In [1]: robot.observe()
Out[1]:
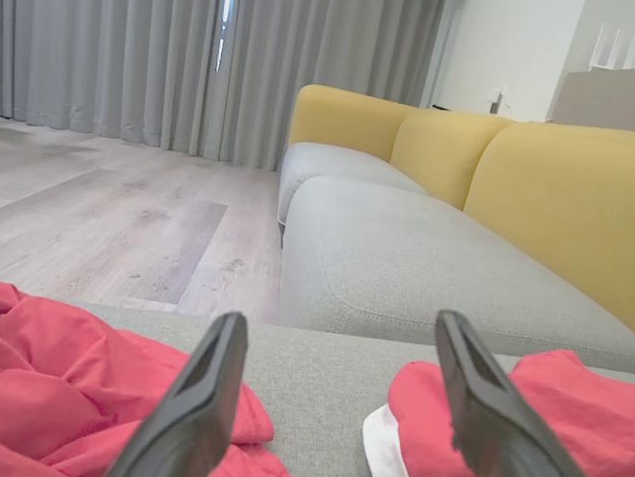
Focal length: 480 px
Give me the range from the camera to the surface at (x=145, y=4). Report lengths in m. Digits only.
3.37

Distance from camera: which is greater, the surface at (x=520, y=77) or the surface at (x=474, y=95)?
surface at (x=474, y=95)

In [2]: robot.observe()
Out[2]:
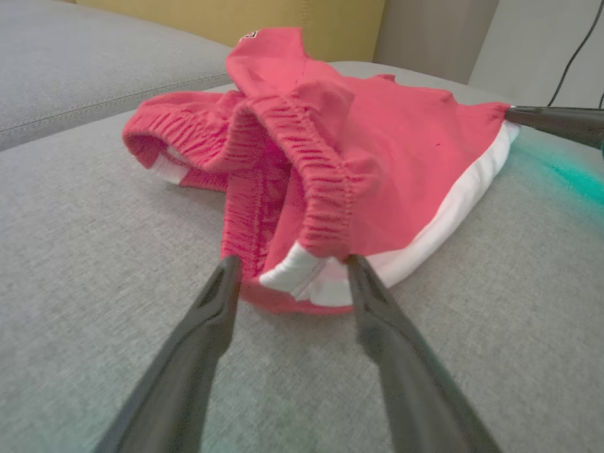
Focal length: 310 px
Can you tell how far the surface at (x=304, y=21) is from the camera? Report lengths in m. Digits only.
0.59

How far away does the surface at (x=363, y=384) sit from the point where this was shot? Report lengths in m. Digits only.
0.11

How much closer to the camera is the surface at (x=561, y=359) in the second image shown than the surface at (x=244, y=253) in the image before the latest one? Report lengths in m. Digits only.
1.63

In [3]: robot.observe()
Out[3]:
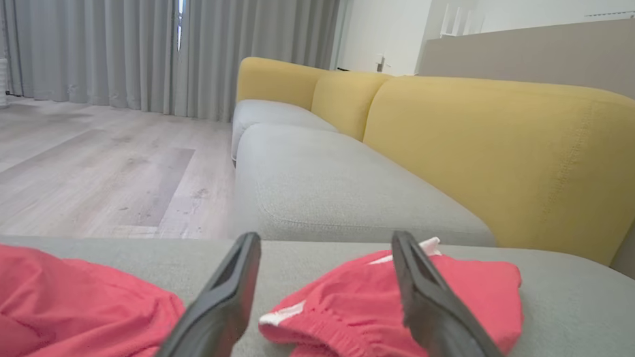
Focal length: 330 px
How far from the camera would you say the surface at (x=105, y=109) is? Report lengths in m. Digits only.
3.10

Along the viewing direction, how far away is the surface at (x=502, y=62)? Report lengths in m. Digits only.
1.31

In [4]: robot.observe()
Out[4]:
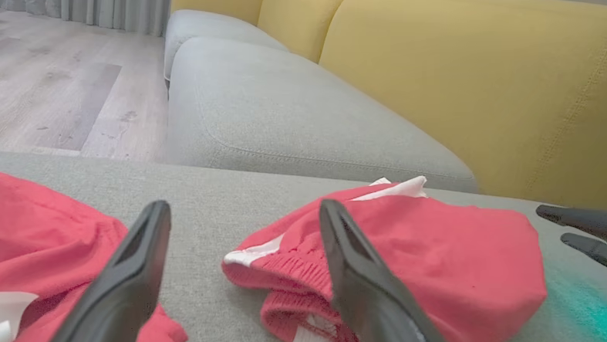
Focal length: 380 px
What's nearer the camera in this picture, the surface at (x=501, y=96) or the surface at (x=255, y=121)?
surface at (x=255, y=121)

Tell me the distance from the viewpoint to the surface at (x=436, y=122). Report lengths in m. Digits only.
0.97

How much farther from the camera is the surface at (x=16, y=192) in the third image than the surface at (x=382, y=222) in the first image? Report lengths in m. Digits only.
0.21

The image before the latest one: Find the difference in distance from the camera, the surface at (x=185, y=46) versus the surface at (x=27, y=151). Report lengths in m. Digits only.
1.60

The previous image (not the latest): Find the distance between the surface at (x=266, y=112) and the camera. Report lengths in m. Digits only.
1.99

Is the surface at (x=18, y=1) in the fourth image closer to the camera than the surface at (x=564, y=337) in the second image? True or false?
False

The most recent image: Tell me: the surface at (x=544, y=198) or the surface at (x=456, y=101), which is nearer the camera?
surface at (x=544, y=198)

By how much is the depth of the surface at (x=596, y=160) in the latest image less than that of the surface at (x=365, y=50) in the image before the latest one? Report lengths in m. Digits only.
1.92

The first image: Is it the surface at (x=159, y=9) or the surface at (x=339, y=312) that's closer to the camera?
surface at (x=339, y=312)

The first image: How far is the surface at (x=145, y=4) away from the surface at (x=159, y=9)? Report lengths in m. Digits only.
0.10

